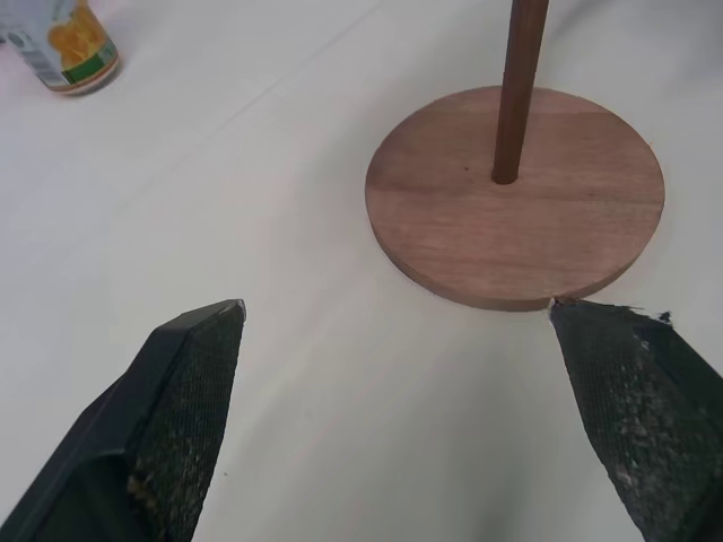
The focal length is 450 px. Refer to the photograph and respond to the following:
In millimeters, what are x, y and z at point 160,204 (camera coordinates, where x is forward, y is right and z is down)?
(279, -126, -43)

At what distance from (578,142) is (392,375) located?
0.151m

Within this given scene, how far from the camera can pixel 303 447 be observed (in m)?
0.179

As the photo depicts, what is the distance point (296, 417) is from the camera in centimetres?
18.7

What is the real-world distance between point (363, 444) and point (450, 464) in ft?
0.114

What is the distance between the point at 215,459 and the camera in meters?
0.081

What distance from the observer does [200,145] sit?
1.006 feet

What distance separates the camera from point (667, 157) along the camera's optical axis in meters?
0.228

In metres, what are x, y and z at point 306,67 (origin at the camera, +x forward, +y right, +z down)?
(0.335, -0.041, -0.155)

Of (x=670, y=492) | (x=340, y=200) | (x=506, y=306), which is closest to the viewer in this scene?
(x=670, y=492)

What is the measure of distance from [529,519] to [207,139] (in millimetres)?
289

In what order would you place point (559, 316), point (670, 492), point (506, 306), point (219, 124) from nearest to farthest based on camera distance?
point (670, 492) < point (559, 316) < point (506, 306) < point (219, 124)

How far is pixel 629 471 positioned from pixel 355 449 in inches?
4.69

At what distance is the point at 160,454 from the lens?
0.062 meters

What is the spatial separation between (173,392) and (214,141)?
0.896 ft

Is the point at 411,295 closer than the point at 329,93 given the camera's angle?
Yes

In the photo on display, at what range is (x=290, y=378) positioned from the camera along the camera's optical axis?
7.79 inches

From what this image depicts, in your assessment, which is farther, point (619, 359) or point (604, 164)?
point (604, 164)

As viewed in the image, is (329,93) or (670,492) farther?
(329,93)

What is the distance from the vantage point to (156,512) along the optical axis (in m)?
0.061

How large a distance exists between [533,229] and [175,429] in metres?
0.180

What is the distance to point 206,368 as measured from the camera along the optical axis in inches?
3.08

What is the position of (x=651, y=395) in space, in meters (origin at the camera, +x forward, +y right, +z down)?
(0.067, 0.044, 0.019)
